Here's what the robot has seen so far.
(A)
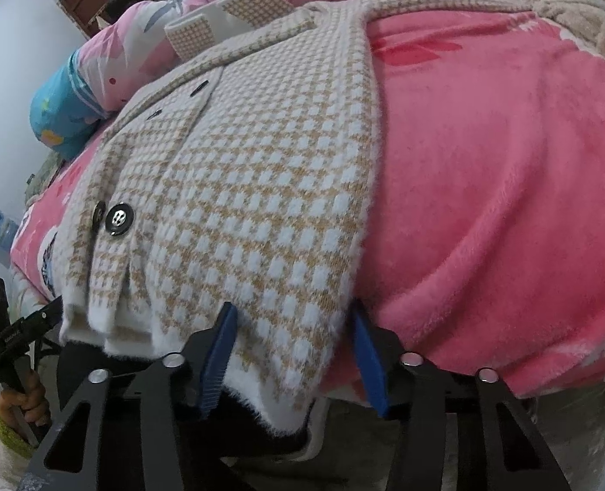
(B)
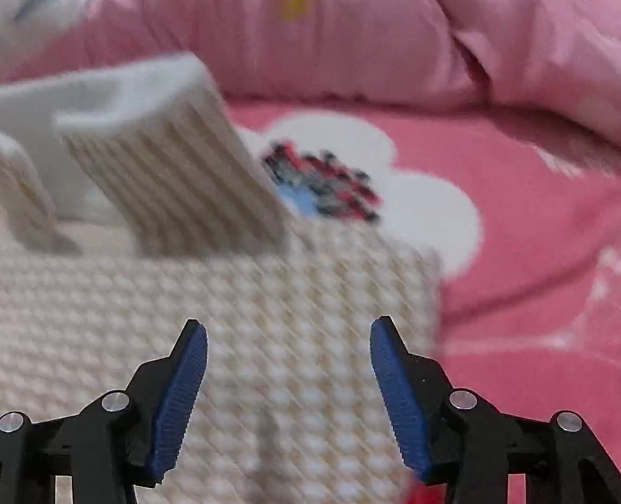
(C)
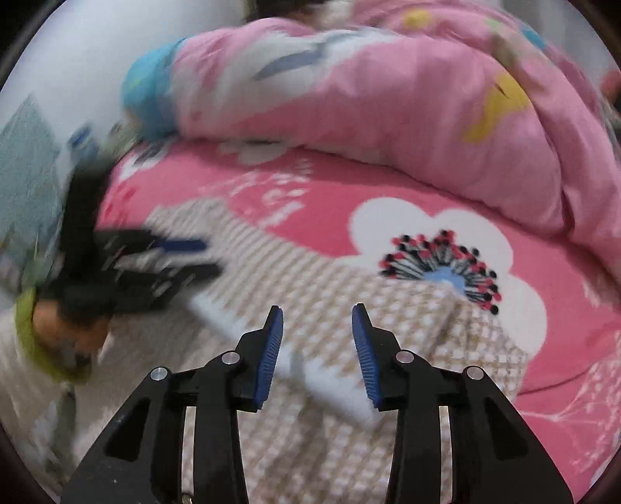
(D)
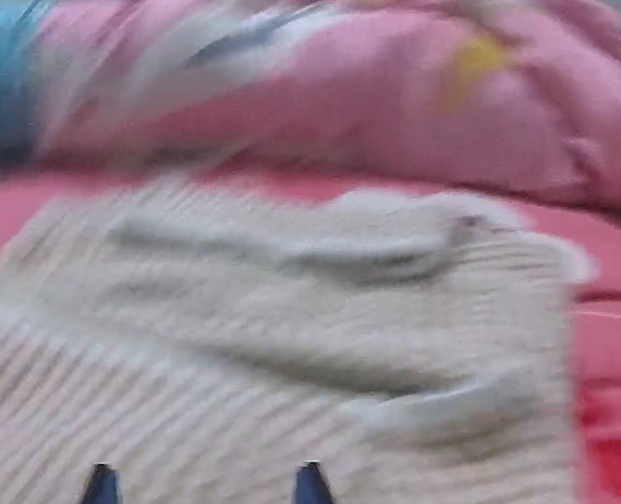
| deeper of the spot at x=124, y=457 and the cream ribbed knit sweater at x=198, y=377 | cream ribbed knit sweater at x=198, y=377 |
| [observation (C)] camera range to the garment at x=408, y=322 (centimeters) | 14.6 |
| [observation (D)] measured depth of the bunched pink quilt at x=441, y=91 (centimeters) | 48.8 |
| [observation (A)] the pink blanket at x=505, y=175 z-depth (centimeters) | 10.2 |
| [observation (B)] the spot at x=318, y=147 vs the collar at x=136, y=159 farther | spot at x=318, y=147 |
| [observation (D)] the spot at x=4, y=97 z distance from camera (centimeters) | 58.3 |
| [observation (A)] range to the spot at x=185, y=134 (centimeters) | 22.3 |
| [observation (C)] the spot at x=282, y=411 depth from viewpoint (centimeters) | 12.9 |
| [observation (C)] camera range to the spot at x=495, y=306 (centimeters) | 16.4 |
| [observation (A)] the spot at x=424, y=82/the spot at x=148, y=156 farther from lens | spot at x=148, y=156 |
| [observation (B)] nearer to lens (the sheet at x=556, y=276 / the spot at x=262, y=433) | spot at x=262, y=433 |
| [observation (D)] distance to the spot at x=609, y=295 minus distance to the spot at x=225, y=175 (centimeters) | -26.8 |
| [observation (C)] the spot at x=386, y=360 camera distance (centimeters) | 7.7 |
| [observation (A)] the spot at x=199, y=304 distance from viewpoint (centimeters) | 13.6 |
